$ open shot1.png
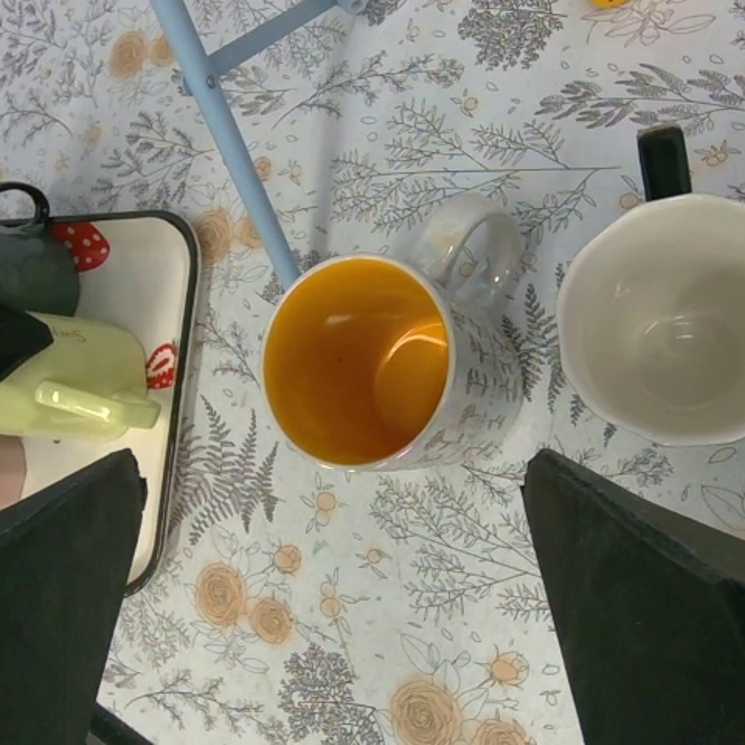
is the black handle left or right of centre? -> right
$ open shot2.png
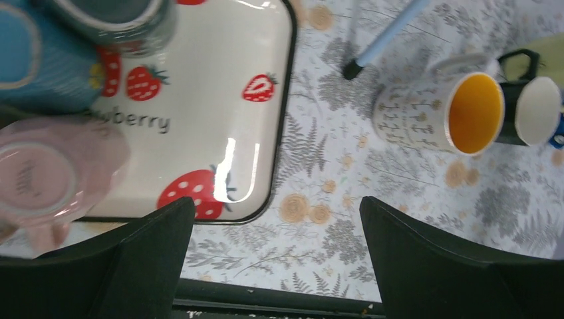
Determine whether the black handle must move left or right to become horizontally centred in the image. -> left
